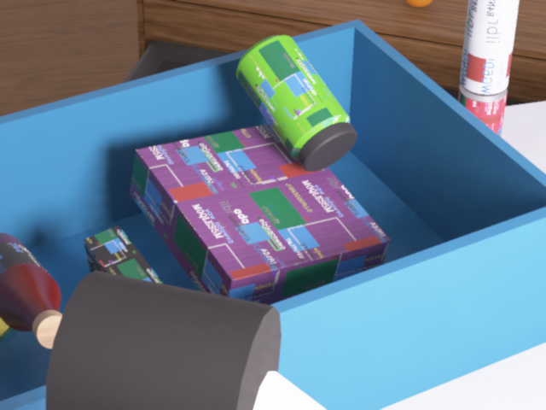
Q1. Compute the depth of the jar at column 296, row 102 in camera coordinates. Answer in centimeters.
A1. Approx. 146 cm

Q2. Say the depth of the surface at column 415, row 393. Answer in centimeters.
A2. Approx. 140 cm

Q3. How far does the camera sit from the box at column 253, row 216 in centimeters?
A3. Approx. 142 cm

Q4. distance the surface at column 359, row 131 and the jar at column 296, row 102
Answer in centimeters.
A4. Approx. 24 cm

